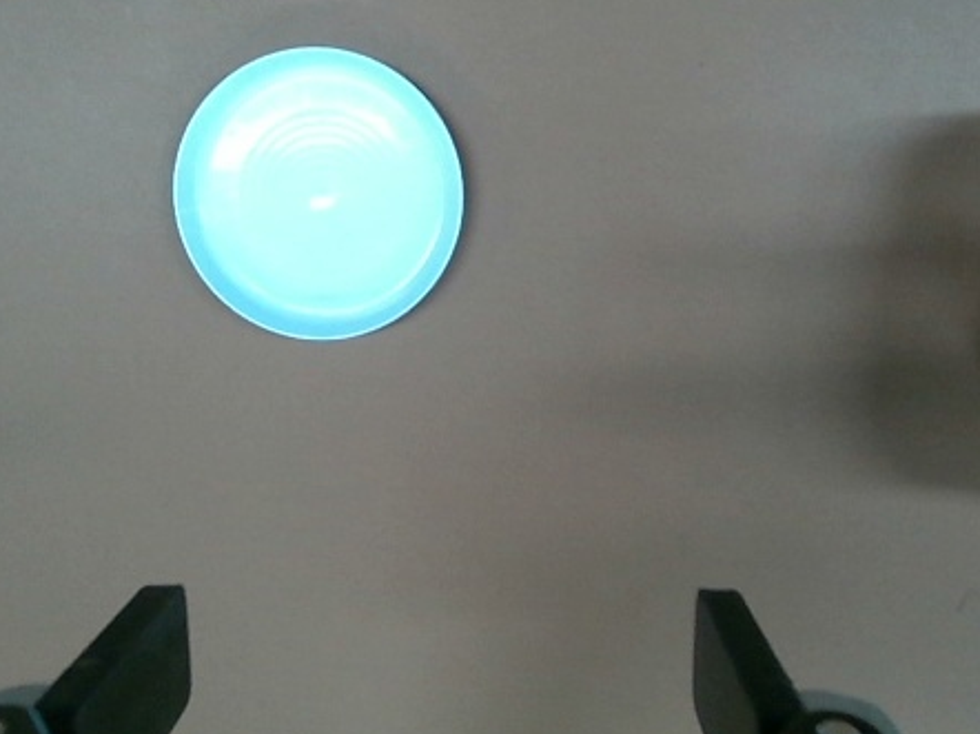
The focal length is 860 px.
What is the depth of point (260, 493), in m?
0.597
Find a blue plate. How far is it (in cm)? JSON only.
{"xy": [318, 176], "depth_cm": 55.7}
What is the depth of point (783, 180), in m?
0.560
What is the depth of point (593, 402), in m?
0.585
